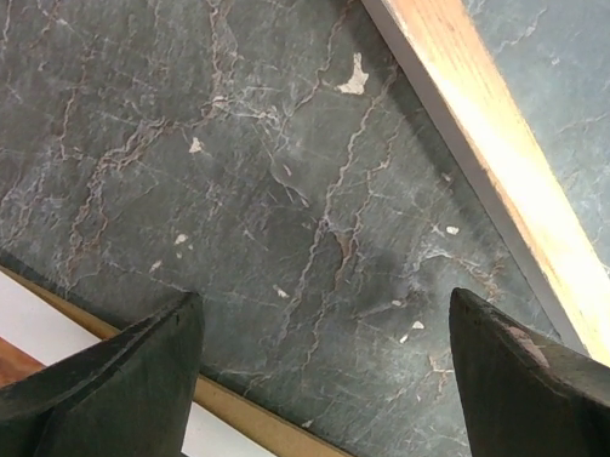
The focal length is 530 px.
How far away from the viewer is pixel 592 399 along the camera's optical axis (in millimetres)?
70

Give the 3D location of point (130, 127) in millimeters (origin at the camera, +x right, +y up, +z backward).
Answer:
(-46, 26, -140)

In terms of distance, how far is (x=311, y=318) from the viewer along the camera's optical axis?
0.516 feet

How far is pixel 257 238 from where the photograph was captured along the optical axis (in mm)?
150

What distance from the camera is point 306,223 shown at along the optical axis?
15.0cm

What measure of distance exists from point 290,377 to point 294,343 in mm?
12

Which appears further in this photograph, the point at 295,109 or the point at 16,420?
the point at 295,109

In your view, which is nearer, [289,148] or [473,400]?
[473,400]

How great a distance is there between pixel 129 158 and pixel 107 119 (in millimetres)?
11

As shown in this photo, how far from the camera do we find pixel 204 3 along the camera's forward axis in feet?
0.439

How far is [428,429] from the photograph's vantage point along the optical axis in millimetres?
170

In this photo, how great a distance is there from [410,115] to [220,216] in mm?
60

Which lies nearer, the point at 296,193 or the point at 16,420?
the point at 16,420

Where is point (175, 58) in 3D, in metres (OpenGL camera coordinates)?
(-0.033, 0.044, -0.137)

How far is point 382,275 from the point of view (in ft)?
0.510

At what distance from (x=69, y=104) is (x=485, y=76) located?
0.108 metres

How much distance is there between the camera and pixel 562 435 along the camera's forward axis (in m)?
0.075

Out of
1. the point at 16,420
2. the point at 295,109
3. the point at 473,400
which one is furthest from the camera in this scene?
the point at 295,109

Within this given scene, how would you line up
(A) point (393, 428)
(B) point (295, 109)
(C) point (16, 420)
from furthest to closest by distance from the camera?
(A) point (393, 428), (B) point (295, 109), (C) point (16, 420)

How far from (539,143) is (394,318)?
0.218 ft

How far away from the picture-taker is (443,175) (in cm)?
14.9

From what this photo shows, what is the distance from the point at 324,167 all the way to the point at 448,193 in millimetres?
37

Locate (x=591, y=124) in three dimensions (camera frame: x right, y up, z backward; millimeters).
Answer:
(83, 30, -147)
